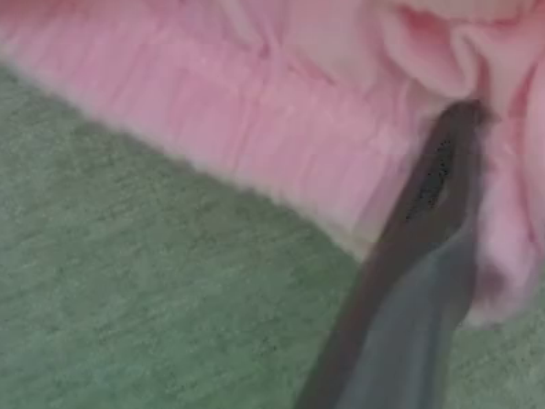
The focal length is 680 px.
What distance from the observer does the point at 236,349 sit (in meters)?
0.12

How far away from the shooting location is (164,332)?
0.383 feet

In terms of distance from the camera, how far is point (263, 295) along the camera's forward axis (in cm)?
11.7

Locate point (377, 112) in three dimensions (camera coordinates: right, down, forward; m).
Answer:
(0.016, -0.015, 0.110)

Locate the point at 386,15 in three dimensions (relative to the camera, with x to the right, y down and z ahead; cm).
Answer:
(1.7, -3.0, 10.6)

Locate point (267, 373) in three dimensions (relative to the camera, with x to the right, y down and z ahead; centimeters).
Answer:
(0.0, 2.6, 11.6)

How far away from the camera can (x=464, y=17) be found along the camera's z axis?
99 mm

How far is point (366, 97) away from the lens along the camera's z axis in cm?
11.1

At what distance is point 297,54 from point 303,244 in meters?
0.03

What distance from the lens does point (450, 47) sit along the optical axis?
103 mm

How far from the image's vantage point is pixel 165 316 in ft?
0.38

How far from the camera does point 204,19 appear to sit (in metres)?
0.11

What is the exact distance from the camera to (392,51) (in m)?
0.11
